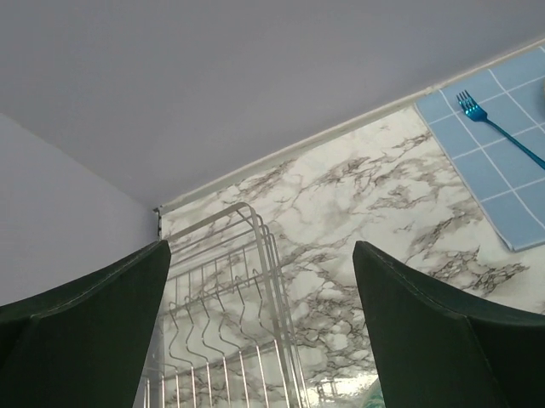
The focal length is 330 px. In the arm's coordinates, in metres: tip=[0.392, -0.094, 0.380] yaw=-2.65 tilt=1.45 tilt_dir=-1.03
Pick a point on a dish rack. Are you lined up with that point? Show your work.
Dish rack: at (224, 352)
Spot straight below the gripper: (371, 361)
Gap right in the image ≈ -0.221 m
Gap up in the image ≈ 0.025 m
Image right, in the arm's axes = (cos(yaw), sin(yaw)) = (cos(-2.65), sin(-2.65)) = (-0.882, -0.472)
Image up, in the arm's axes = (-sin(yaw), cos(yaw)) = (0.472, -0.882)
Move = gap right × image right + gap up × image up = -0.221 × (-0.882, -0.472) + 0.025 × (0.472, -0.882) = (0.207, 0.082) m
New position = tip + move = (0.392, -0.094) + (0.207, 0.082) = (0.599, -0.012) m
Length of the move = √(0.207² + 0.082²) = 0.223 m
Lined up (within 0.02 m)? 0.223 ≥ 0.02, so no
